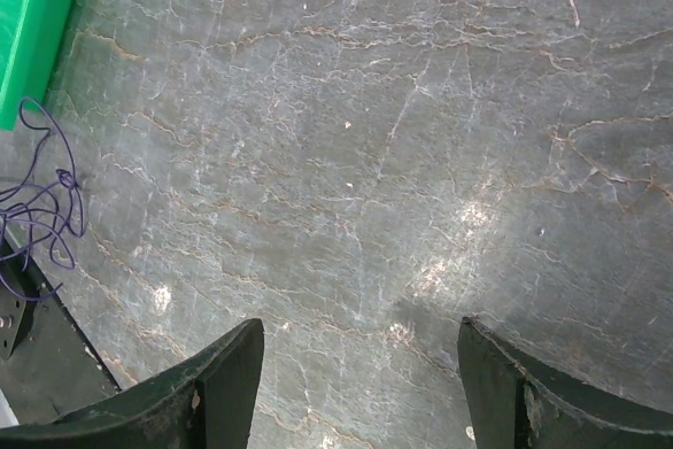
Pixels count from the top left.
0.1 m forward along the gripper axis — would that still leave it short of the green tray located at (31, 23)? Reply YES or NO. YES
How far must I translate sideways so my jaws align with the green tray? left: 0.210 m
